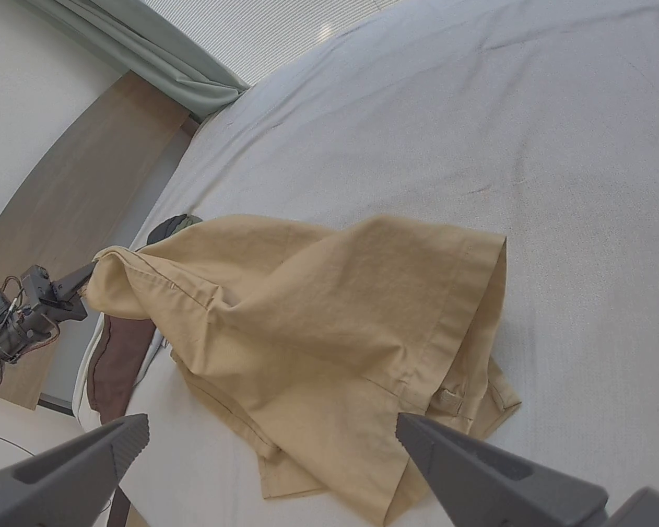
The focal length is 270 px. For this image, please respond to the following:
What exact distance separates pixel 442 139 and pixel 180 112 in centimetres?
136.1

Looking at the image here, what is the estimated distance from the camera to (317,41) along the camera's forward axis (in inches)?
39.31

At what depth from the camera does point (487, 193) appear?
249 mm

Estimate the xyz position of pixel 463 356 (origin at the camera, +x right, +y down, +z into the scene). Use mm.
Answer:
(91, 59, 169)

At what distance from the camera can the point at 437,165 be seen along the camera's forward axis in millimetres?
300

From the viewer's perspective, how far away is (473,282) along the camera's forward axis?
6.37 inches

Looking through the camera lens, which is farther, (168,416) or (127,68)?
(127,68)

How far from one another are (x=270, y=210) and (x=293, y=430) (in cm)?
33.2

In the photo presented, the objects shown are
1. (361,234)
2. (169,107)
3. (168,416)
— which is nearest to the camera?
(361,234)

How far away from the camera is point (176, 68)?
93.7 centimetres

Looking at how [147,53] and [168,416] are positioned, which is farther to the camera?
[147,53]

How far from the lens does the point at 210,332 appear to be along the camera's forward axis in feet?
0.741

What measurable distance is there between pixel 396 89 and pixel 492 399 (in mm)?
467

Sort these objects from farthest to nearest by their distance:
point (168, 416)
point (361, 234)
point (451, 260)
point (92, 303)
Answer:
point (168, 416), point (92, 303), point (361, 234), point (451, 260)

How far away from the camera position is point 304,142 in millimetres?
493

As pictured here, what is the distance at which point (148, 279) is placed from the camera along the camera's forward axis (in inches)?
9.70

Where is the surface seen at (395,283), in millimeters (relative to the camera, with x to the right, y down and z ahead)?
(44, 13, 184)

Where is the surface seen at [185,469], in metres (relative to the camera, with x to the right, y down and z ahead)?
(-0.169, 0.260, 0.251)

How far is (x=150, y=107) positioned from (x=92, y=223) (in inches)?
25.93

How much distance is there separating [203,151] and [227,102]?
15.55 inches

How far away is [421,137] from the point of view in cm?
33.5

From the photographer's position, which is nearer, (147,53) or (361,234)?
(361,234)

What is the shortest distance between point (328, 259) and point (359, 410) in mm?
114
